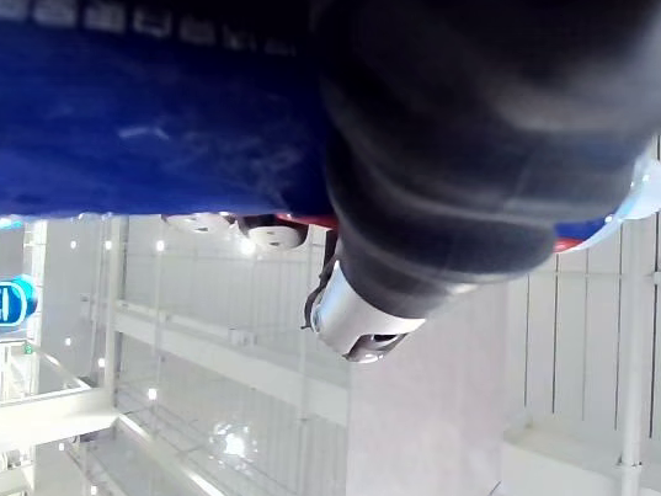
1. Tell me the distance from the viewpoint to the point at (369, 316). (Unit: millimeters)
99 mm
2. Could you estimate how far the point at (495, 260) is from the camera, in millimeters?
69 mm
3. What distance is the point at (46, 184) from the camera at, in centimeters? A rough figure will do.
7 cm
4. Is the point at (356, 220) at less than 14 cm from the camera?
yes
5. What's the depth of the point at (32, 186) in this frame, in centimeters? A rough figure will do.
7 cm
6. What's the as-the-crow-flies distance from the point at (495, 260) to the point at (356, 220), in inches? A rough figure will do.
1 in
